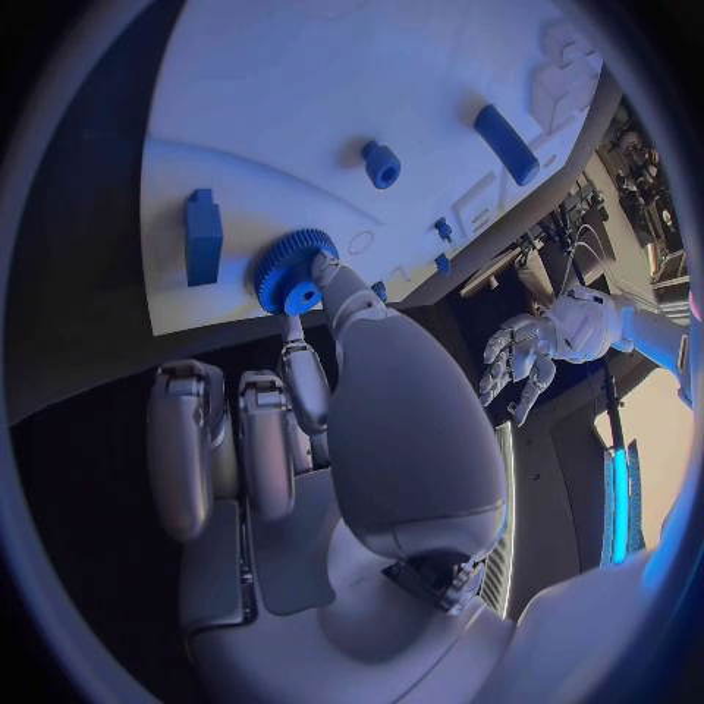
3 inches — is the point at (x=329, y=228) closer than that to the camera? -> no
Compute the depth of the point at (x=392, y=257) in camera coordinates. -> 7.9 inches
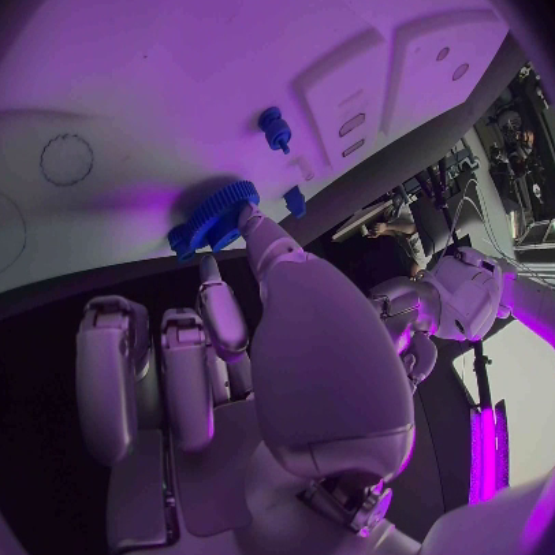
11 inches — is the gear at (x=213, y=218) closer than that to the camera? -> yes
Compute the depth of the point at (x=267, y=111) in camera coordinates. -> 3.4 inches
